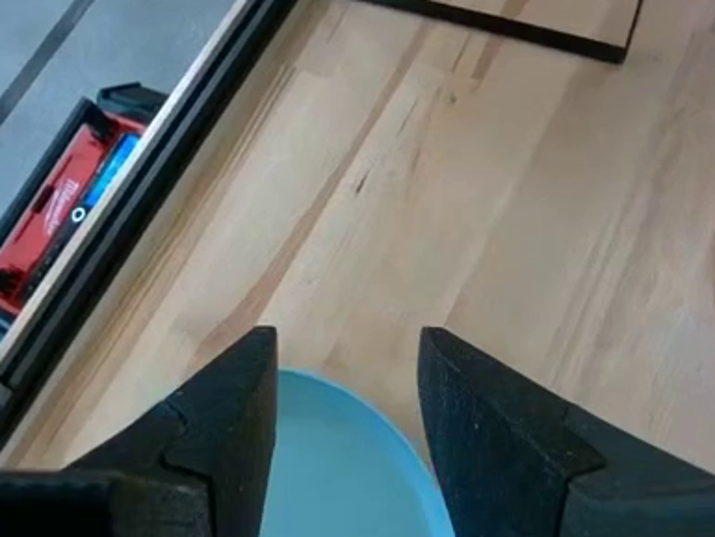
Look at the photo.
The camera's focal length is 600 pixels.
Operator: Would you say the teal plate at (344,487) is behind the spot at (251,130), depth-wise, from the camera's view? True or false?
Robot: false
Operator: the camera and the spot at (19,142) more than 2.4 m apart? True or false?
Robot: false
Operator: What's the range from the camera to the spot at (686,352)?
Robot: 28.1 cm
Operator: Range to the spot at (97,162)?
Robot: 96.7 cm
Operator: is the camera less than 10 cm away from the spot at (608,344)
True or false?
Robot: false
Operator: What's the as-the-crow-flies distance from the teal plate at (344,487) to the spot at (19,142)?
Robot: 166.4 cm
